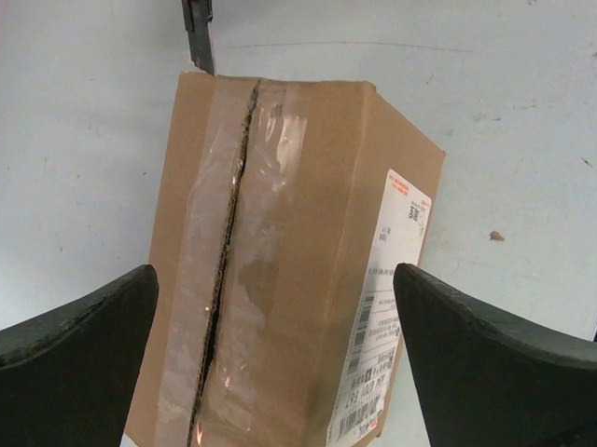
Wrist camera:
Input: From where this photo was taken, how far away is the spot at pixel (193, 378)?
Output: roughly 0.168 metres
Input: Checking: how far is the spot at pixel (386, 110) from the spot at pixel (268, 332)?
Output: roughly 0.096 metres
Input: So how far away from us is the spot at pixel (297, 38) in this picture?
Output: roughly 0.294 metres
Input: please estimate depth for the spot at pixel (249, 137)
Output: roughly 0.160 metres
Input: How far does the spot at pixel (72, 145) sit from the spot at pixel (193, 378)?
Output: roughly 0.365 metres
